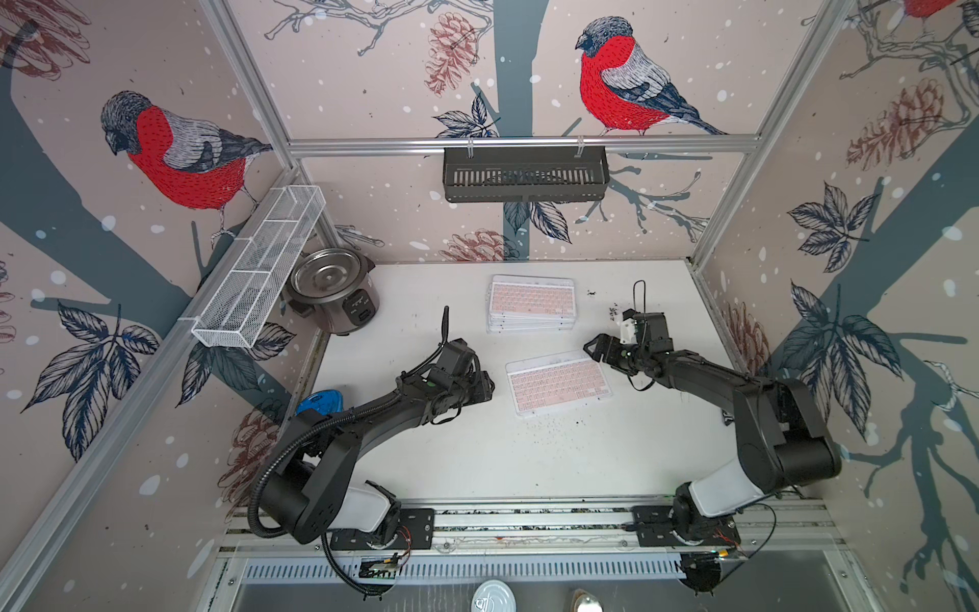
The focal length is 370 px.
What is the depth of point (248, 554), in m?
0.726
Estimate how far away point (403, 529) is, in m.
0.742
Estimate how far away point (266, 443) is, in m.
0.883
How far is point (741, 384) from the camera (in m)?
0.522
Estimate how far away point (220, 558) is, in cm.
72.4
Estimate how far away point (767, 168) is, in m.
0.965
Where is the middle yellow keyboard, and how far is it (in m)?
(534, 326), 1.058 m
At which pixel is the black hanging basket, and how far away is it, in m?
(470, 175), 0.957 m
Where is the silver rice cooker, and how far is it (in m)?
(333, 286), 1.006 m
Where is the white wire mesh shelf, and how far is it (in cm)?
(251, 278), 77.3 cm
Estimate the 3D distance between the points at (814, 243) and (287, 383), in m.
1.274
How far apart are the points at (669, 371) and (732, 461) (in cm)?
17.2
